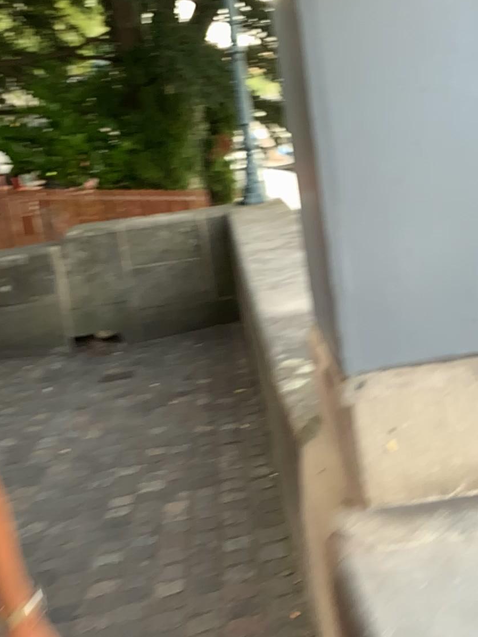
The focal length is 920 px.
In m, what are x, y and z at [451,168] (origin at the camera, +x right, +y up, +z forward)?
(0.33, 0.24, 1.43)

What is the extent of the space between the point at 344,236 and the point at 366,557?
1.60 feet

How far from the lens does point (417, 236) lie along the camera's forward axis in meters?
1.45

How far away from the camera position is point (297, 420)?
208cm

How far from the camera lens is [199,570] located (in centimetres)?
284

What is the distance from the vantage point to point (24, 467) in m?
4.03

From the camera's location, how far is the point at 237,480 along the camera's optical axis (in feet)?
11.4

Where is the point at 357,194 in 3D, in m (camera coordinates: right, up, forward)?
(0.19, 0.19, 1.43)

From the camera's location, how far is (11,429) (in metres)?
4.60

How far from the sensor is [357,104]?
1.40 m

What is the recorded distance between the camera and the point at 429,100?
140cm

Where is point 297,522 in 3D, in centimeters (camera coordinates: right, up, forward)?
(14, -48, 217)

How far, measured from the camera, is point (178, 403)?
4.58 metres
